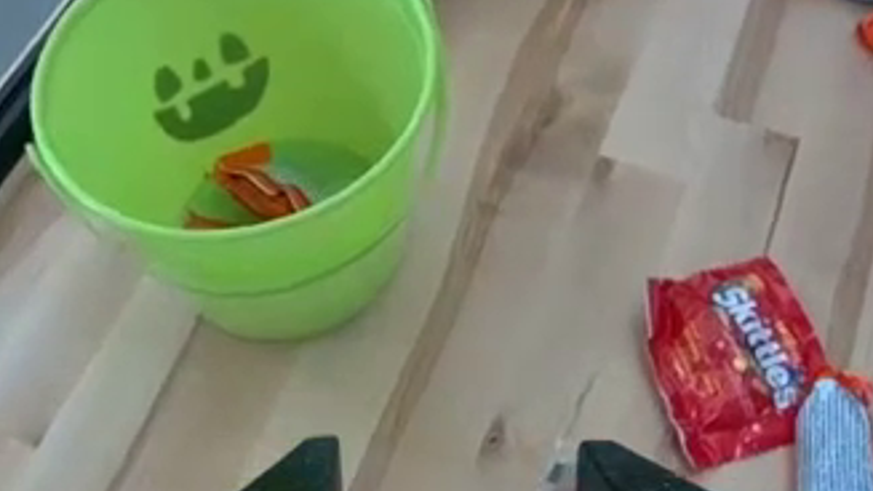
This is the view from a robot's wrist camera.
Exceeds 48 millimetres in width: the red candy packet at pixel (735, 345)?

Yep.

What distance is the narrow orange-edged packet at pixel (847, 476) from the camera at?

325 millimetres.

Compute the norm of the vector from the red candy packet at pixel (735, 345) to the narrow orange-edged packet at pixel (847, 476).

68 millimetres.

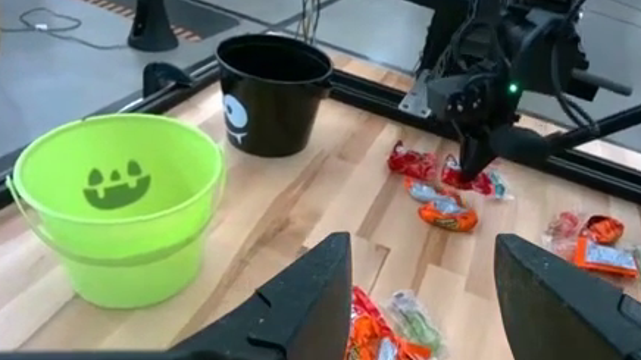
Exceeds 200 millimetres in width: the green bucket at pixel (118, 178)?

Nope.

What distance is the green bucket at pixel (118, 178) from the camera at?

450 millimetres.

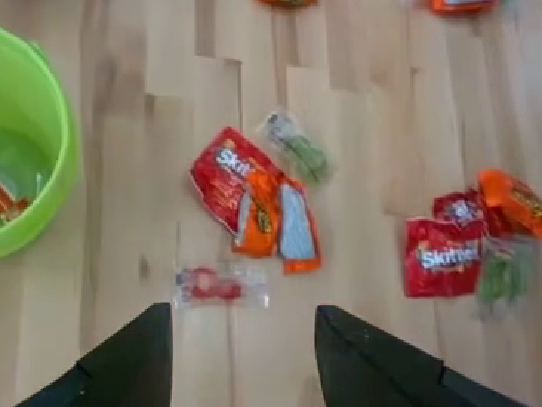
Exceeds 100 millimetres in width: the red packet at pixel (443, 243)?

Nope.

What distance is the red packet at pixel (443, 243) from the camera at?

424 millimetres.

